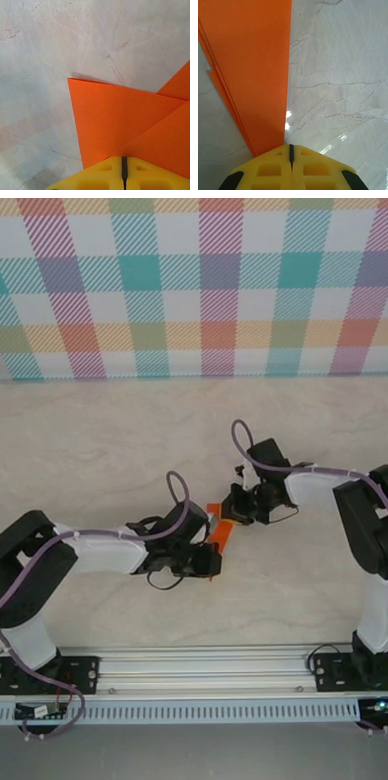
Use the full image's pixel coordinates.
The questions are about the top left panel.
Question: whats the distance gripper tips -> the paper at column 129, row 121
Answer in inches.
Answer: Distance is 1.0 inches.

